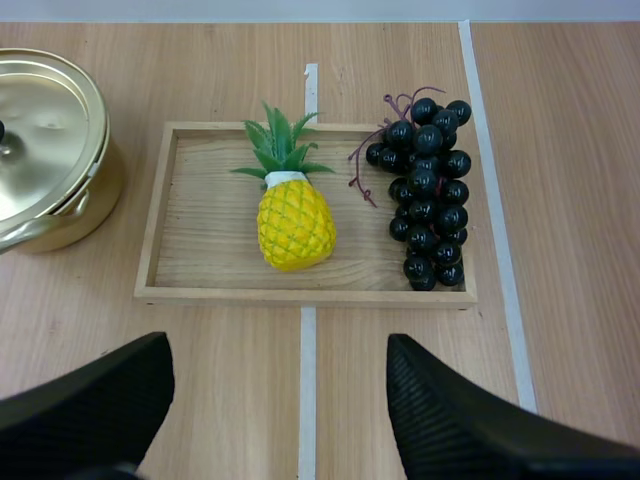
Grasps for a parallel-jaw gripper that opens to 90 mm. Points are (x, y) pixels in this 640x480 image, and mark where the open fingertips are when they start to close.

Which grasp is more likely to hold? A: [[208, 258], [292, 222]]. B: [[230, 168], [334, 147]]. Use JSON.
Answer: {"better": "B", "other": "finger_hits_object"}

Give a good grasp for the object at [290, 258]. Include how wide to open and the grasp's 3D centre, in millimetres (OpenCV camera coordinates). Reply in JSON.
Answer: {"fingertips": [[245, 202], [345, 170]], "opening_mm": 83, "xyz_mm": [-20, -45, 306]}

